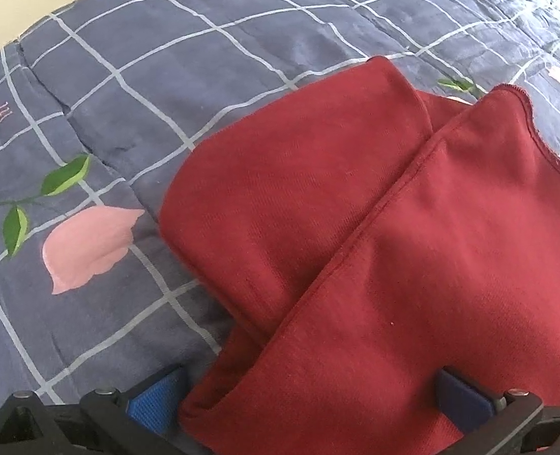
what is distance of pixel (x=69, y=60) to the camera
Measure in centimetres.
about 19.0 cm

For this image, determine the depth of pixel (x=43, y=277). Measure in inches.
about 5.4 in

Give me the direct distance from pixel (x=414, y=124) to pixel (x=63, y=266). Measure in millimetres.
about 171 mm

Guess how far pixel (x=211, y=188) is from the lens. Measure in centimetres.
about 13.9 cm

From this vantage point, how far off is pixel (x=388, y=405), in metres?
about 0.117 m

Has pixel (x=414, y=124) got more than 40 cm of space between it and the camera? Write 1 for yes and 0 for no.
0

